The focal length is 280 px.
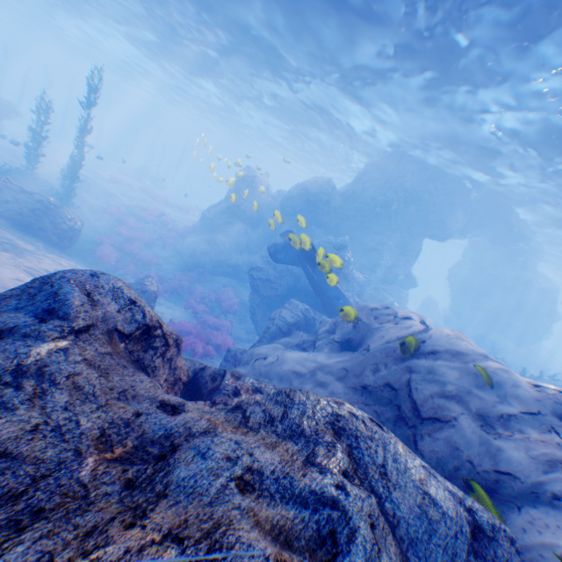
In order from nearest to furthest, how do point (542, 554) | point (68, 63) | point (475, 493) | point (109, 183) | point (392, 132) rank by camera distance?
point (542, 554), point (475, 493), point (392, 132), point (109, 183), point (68, 63)

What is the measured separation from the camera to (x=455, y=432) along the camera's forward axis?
166 inches

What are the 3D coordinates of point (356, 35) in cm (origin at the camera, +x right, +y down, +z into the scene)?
(314, -1026, 1174)

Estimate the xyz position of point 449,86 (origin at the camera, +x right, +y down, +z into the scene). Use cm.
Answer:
(722, -835, 1207)

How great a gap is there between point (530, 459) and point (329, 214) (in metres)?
18.9

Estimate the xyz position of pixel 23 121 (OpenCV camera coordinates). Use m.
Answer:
(-36.49, -22.56, 39.78)

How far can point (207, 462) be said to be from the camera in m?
1.88

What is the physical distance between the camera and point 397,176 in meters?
21.1

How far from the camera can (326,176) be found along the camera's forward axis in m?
20.7

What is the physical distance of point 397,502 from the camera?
2.31 meters

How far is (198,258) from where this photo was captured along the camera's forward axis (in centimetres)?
1930

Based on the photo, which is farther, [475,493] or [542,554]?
[475,493]

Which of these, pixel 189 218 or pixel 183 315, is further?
pixel 189 218

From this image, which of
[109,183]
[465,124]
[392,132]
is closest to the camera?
[465,124]

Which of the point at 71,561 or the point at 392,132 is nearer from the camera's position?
the point at 71,561

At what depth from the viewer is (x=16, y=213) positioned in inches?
490

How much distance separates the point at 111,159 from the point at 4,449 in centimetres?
5532

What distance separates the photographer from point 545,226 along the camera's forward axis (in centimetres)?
2255

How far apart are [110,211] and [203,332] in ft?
48.3

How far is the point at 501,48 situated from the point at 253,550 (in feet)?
45.7

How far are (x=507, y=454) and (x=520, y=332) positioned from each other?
33.7m

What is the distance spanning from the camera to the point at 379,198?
21.1 metres

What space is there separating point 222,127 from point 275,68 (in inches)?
1392
